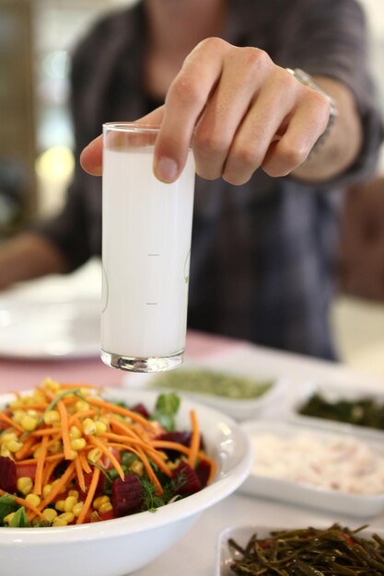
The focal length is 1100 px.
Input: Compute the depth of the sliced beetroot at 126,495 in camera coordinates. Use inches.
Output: Around 26.0 in.
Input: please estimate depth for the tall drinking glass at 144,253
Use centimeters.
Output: I'd say 64.6 cm.
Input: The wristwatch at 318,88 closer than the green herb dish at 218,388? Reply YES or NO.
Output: YES
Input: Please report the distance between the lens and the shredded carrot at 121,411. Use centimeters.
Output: That's 72.3 cm.
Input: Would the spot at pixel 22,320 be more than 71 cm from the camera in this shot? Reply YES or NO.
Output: YES
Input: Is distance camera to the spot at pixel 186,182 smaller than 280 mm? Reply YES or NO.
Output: NO
